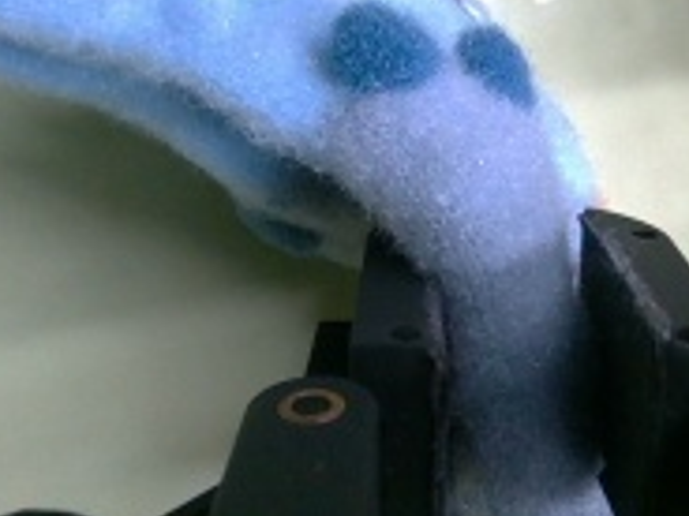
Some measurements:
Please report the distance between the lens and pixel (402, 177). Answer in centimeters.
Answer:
8.0 centimeters
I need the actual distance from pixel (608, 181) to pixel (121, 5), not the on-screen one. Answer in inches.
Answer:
4.9 inches
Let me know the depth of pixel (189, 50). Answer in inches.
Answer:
3.2 inches
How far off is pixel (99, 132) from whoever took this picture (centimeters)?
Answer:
13.6 centimeters
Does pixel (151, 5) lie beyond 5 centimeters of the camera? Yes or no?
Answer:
yes
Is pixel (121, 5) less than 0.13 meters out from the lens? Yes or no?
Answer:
yes
